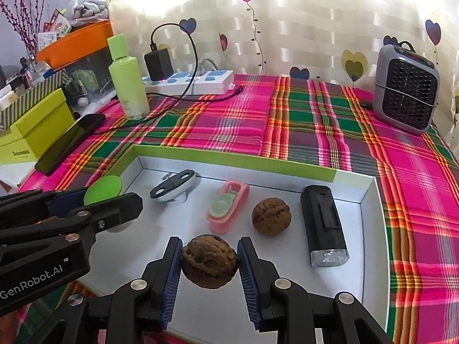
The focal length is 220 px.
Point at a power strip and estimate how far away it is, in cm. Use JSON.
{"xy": [213, 82], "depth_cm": 34.5}
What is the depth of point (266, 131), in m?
0.257
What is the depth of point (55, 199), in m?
0.128
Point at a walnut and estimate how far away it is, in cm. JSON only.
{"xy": [210, 263], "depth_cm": 10.1}
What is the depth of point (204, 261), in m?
0.102
